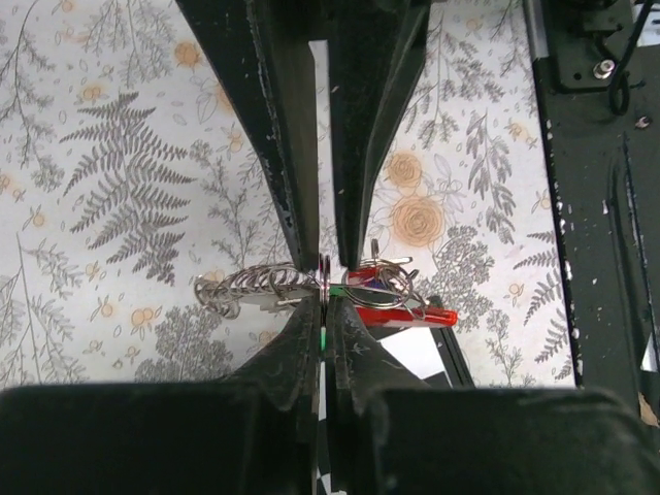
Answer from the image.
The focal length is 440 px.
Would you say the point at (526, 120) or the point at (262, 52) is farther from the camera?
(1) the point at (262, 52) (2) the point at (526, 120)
(2)
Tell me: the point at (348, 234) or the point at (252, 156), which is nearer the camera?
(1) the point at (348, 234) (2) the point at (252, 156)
(1)
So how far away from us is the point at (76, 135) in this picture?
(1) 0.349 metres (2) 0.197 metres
(1)
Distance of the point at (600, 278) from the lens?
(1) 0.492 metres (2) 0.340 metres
(2)
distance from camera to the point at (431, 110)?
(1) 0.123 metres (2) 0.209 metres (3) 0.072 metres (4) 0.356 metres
(4)
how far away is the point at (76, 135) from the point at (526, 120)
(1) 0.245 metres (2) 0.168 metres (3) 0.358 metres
(3)
